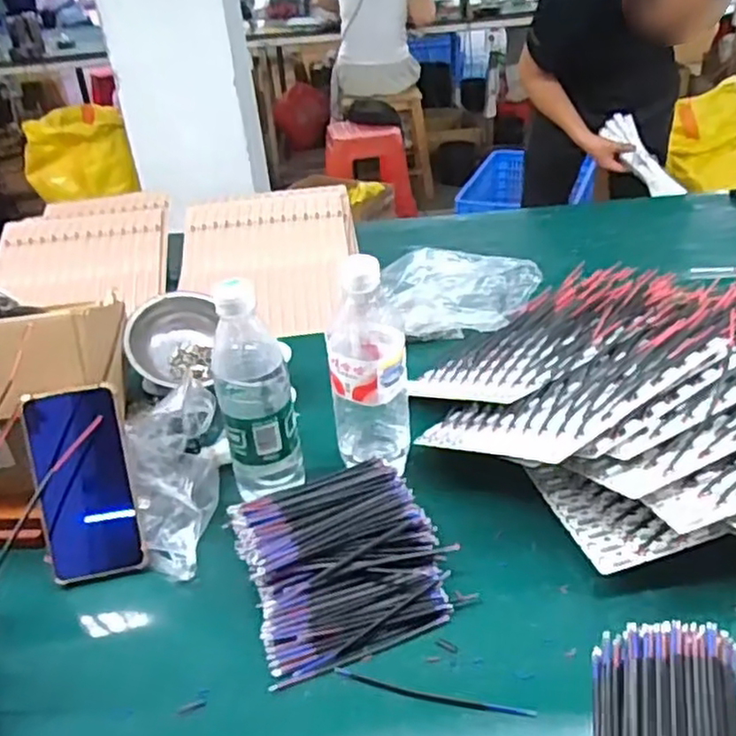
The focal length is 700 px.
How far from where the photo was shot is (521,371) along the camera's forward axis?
707 millimetres

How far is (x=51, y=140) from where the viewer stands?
2074 mm

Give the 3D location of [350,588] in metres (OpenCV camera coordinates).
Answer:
(-0.014, 0.174, 0.553)

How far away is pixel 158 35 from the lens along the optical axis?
192.4 cm

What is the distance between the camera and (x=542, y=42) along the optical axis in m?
1.551

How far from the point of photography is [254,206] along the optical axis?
1.038m

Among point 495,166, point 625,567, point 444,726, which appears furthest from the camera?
point 495,166

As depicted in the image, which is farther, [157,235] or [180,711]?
[157,235]

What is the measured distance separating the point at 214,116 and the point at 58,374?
164.0cm

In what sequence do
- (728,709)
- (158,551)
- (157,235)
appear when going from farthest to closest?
(157,235) > (158,551) > (728,709)

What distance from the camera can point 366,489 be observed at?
0.601 meters

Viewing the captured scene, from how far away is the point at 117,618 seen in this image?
0.569m

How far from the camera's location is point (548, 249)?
48.84 inches

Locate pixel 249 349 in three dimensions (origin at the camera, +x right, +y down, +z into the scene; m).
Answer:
(-0.099, -0.015, 0.584)

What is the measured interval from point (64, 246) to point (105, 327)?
439 mm

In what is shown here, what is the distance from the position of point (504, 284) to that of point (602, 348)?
20.0cm

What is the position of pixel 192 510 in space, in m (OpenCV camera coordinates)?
(-0.157, 0.127, 0.624)

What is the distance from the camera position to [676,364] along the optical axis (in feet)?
2.023

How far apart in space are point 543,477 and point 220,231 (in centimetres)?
60.3

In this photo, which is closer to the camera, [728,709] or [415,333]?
[728,709]

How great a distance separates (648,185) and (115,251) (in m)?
1.196

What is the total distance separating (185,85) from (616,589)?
1886mm
